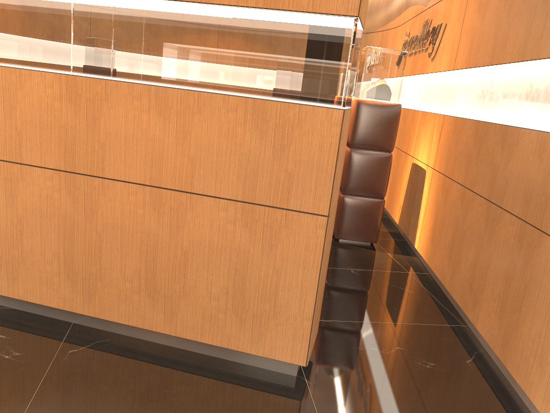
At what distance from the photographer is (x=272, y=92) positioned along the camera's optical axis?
7.42 feet

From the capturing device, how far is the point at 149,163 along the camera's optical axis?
2479 millimetres

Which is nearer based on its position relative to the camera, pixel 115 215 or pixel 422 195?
pixel 115 215

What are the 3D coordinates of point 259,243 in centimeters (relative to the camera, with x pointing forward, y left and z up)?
(243, 8, -19)

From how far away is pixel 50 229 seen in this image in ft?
8.87

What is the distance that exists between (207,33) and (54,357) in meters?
1.84

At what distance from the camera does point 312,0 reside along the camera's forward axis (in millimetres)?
2130

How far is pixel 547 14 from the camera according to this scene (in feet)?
9.15

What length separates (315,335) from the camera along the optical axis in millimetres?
2715

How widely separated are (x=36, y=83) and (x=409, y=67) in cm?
481

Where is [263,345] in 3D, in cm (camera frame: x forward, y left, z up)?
(255, 6, -74)

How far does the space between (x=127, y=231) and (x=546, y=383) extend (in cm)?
228

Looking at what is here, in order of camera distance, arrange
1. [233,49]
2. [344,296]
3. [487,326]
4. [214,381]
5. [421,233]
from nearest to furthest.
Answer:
1. [233,49]
2. [214,381]
3. [487,326]
4. [344,296]
5. [421,233]

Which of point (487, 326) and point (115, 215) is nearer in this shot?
point (115, 215)

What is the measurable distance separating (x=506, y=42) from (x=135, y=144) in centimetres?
260

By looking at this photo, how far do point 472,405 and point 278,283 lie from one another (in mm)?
1236

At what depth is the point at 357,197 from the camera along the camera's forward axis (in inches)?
195

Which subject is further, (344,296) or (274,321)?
(344,296)

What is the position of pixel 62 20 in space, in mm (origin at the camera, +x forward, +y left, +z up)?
(2426, 1084, 945)

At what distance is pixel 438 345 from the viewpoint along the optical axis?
314cm

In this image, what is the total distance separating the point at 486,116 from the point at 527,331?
1621mm

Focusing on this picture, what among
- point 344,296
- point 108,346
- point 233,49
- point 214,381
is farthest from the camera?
point 344,296

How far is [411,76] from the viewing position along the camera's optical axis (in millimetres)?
5935
